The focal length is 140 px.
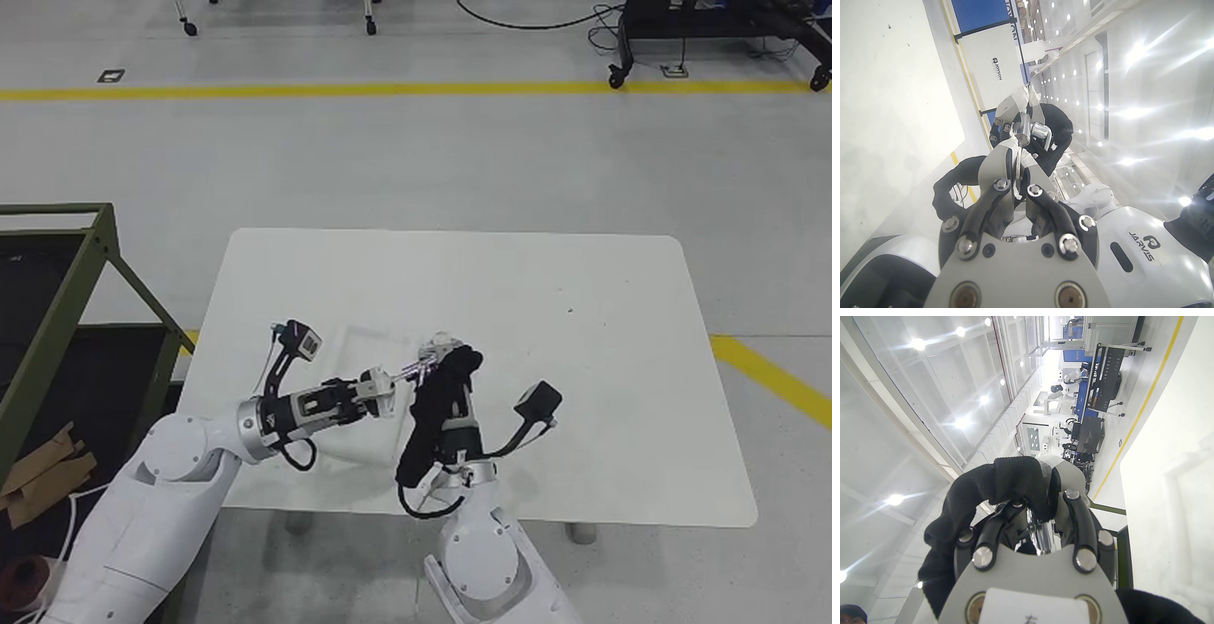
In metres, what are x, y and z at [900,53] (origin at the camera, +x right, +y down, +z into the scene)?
(-0.334, -0.279, 0.355)

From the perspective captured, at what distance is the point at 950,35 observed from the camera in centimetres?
230.0

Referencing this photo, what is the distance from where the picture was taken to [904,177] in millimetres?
313

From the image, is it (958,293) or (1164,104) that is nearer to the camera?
(958,293)

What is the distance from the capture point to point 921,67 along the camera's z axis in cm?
44.3

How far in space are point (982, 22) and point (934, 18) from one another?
2.537 feet

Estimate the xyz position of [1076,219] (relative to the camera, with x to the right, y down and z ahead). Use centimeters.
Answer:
(3.0, 3.6, 7.5)

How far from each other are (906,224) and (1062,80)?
22.998 feet

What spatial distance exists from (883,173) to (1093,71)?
5738mm

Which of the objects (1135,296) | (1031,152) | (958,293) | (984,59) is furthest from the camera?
(984,59)

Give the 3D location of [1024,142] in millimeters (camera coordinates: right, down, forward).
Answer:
(3, -12, 143)

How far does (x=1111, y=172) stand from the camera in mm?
4878

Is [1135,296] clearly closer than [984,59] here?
Yes

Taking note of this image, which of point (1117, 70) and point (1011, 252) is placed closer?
point (1011, 252)

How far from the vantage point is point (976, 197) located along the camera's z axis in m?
2.04

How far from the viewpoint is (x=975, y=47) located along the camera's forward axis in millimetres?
2405

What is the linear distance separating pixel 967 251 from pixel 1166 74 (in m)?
4.34

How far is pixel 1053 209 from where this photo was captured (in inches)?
3.03

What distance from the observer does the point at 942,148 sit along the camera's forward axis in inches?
19.44

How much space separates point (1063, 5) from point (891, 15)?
6483 mm

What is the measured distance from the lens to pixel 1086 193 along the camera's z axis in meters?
0.53

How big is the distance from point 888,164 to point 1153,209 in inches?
213.55

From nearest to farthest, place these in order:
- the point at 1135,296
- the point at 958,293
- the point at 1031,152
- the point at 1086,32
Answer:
the point at 958,293, the point at 1031,152, the point at 1135,296, the point at 1086,32
